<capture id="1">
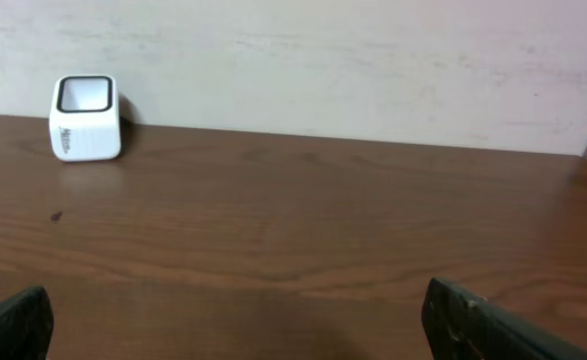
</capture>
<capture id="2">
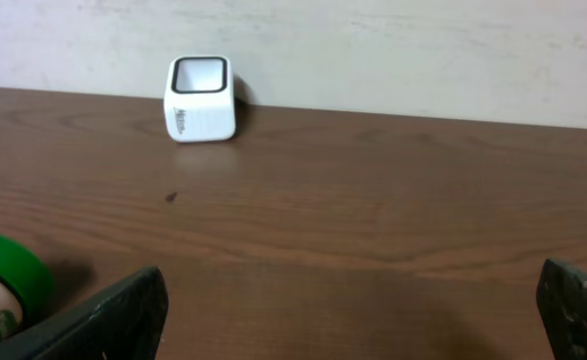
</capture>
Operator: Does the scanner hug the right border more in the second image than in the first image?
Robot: yes
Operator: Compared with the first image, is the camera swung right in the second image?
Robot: no
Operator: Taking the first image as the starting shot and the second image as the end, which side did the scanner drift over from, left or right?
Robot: left
